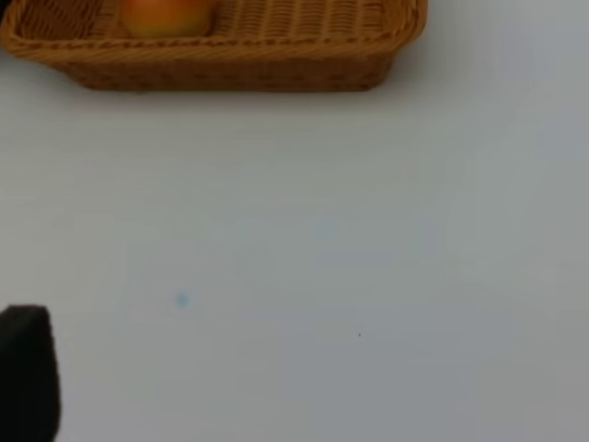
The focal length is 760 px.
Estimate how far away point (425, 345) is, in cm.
42.3
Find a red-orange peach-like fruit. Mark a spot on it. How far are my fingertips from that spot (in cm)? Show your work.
Where the fingertips would meet: pixel (334, 333), depth ≈ 12.0 cm
Red-orange peach-like fruit: pixel (166, 1), depth ≈ 56.6 cm
Ahead = object depth − fingertip depth = 56.6 − 12.0 = 44.6 cm
Right of the fingertips ≈ -11.5 cm
Down from the fingertips ≈ -13.4 cm
Distance = √(ahead² + right² + down²) = √(44.6² + (-11.5)² + (-13.4)²) = 48.0 cm
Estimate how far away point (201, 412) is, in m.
0.402
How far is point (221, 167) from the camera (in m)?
0.523
